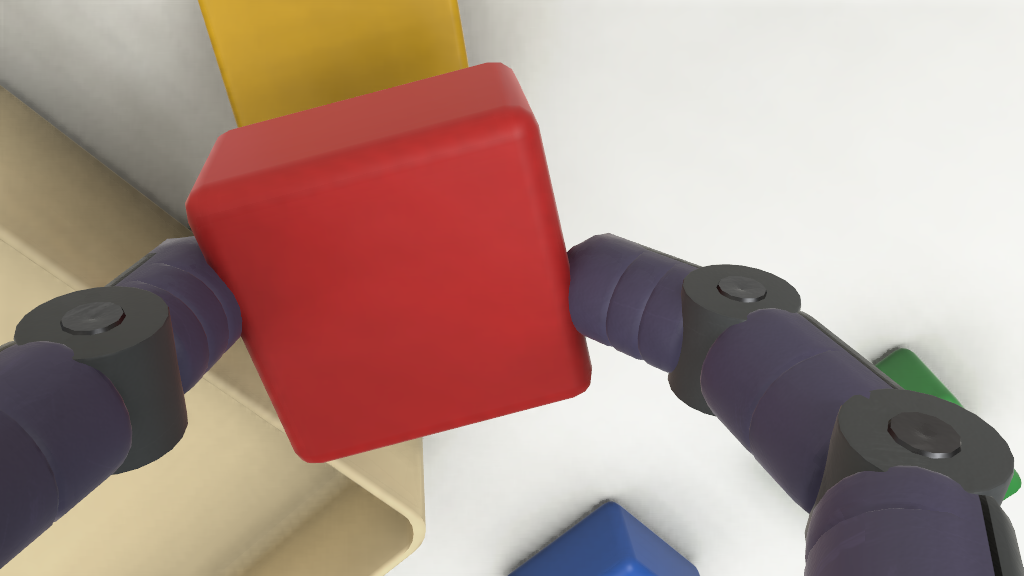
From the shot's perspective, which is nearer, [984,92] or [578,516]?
[984,92]

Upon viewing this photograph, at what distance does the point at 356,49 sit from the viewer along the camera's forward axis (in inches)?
6.94

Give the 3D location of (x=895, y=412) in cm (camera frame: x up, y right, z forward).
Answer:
(-1.4, 4.2, 9.6)

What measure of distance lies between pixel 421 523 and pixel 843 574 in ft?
0.489

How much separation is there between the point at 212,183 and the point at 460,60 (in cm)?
7.6

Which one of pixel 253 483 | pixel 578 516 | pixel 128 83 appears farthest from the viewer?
pixel 578 516

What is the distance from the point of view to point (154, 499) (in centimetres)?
26.0

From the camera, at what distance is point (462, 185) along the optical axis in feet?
0.390

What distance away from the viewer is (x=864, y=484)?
0.284ft

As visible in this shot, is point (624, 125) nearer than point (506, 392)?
No

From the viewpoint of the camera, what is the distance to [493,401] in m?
0.137

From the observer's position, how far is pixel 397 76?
0.590 feet

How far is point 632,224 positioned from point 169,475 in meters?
0.153

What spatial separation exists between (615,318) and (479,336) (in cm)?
2.1

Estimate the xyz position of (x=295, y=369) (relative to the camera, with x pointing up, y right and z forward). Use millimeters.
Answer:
(-12, -32, 130)

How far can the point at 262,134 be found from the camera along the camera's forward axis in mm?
131

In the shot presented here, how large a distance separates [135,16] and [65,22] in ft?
0.050

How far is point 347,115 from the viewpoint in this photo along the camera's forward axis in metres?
0.130

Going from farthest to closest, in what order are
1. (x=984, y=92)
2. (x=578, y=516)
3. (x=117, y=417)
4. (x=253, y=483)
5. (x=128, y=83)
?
(x=578, y=516) > (x=253, y=483) > (x=984, y=92) > (x=128, y=83) > (x=117, y=417)

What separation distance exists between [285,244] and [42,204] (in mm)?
89

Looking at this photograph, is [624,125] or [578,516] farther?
[578,516]

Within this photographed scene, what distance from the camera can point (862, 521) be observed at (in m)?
0.082

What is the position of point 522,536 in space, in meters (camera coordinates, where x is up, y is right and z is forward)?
(-0.082, 0.003, 0.288)
